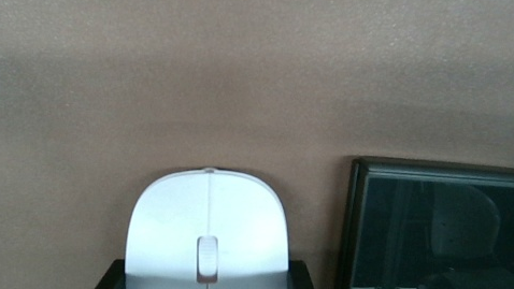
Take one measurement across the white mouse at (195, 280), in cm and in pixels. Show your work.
Actual size ≈ 5.6 cm
Endpoints: (126, 280), (286, 280)
Size in the image = 286 - 126 = 160 px
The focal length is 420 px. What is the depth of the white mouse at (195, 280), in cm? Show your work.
Depth = focal length · actual size / size in the image = 420 · 5.6 / 160 = 14.7 cm
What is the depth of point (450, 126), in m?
0.150
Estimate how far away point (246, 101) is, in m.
0.147
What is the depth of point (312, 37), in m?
0.143
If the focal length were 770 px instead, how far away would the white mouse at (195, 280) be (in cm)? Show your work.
Depth = focal length · actual size / size in the image = 770 · 5.6 / 160 = 26.9 cm
